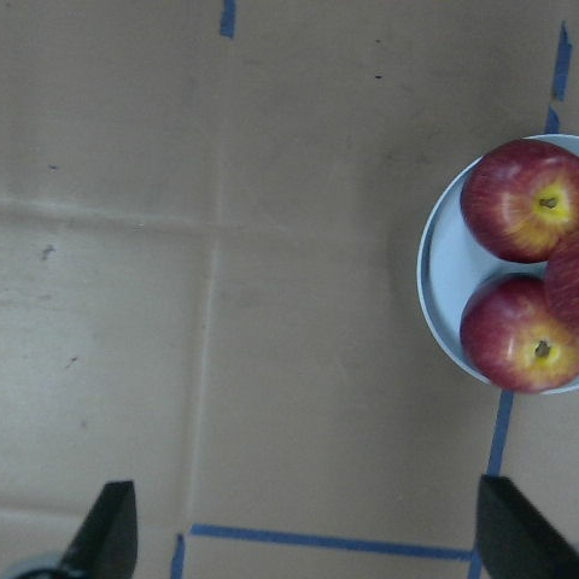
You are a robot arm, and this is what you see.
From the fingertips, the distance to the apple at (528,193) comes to two hundred fifty-five millimetres.
